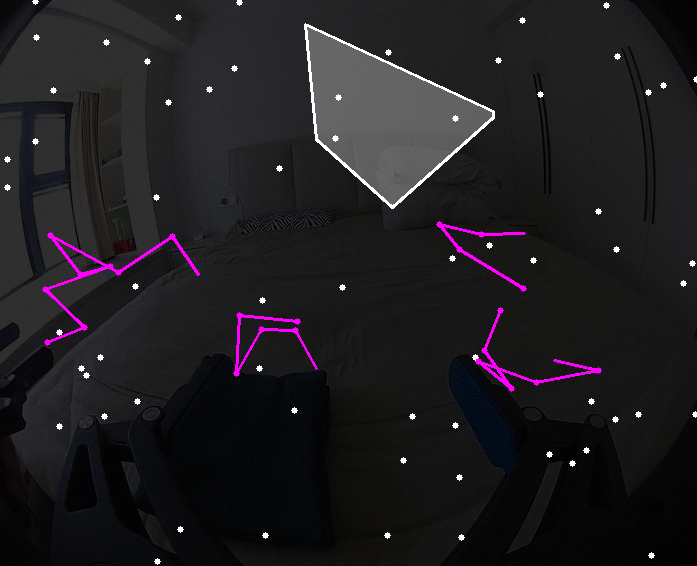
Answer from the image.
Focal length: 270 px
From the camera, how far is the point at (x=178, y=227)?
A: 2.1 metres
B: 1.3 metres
A
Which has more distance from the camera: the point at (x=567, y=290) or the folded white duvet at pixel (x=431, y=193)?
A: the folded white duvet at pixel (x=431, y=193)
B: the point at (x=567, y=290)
A
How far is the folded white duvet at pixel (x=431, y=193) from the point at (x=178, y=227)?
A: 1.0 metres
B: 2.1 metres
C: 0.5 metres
B
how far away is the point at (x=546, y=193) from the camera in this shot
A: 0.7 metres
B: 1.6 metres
B
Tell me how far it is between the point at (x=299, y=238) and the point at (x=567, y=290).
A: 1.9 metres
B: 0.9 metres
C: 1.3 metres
C
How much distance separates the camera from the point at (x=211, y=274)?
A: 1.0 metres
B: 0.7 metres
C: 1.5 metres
A
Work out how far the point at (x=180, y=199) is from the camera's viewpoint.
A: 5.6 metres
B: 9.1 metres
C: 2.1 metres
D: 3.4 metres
C
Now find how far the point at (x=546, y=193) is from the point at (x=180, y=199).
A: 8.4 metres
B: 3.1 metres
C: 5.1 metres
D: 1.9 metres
B
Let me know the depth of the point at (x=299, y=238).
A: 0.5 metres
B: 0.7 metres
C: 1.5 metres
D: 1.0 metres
C
